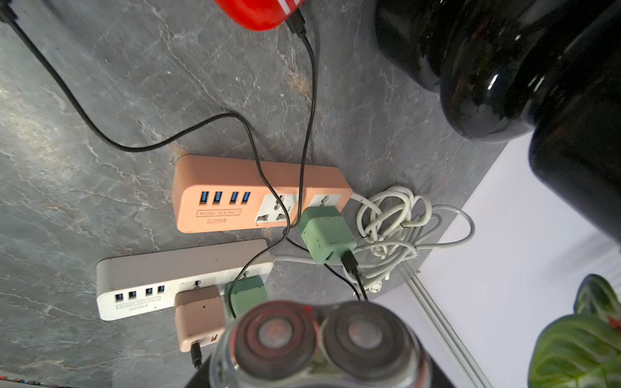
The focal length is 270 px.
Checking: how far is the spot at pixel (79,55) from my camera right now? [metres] 0.134 metres.
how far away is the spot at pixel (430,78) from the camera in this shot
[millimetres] 179 millimetres.
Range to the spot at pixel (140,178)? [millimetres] 193 millimetres.
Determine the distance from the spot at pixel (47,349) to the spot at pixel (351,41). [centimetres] 41.2 centimetres.
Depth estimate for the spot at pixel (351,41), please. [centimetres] 19.4 centimetres.
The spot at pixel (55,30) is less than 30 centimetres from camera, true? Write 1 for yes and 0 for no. 1
